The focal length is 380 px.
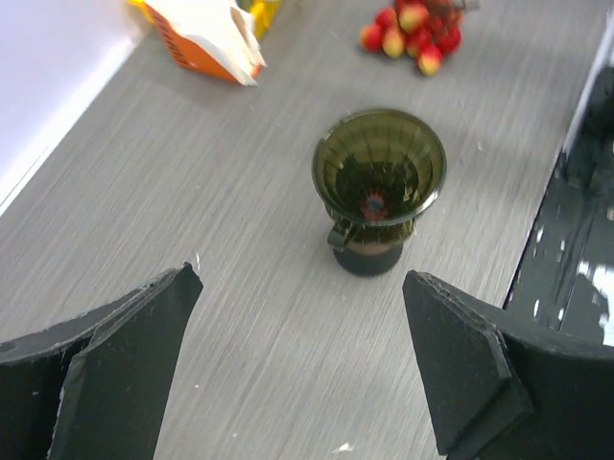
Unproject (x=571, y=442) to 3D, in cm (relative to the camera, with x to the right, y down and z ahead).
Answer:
(4.5, 3.6, 6.3)

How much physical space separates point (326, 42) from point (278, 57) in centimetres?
8.3

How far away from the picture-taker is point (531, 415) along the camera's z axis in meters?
0.069

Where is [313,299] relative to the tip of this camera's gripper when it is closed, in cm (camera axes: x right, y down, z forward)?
(1.0, 6.6, 32.4)

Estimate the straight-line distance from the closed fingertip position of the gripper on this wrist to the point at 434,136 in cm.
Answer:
20.2

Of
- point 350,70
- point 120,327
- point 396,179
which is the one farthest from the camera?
point 350,70

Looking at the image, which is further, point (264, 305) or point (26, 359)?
point (264, 305)

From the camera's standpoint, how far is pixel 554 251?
18.18 inches

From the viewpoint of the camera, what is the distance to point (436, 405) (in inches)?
4.58

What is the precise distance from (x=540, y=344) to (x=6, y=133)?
0.725 meters

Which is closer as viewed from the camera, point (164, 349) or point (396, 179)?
point (164, 349)

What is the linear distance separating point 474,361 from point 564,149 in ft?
1.764

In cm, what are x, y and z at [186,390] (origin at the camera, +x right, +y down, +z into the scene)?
(-14.6, 19.2, 45.2)

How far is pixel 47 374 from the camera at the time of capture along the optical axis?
0.065m

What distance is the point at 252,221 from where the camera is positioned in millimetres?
518

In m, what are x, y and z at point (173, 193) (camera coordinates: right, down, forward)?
(-0.196, -0.057, 0.547)

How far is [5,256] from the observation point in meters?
0.541

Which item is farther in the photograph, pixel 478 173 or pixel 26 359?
pixel 478 173

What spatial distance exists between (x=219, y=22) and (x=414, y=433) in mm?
594

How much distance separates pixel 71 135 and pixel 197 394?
458mm

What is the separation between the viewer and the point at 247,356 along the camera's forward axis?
458 millimetres

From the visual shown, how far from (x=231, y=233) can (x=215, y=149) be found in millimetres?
139

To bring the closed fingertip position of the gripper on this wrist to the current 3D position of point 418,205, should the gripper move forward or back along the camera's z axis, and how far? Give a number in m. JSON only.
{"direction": "forward", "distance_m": 0.143}

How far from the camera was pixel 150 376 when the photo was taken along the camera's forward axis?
109 millimetres

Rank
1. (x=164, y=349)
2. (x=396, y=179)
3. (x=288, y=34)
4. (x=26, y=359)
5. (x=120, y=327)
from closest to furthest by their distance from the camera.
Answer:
(x=26, y=359) < (x=120, y=327) < (x=164, y=349) < (x=396, y=179) < (x=288, y=34)

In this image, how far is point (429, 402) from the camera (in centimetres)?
12.3

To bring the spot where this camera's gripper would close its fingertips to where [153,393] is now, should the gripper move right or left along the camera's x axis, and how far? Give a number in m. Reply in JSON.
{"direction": "left", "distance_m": 0.043}
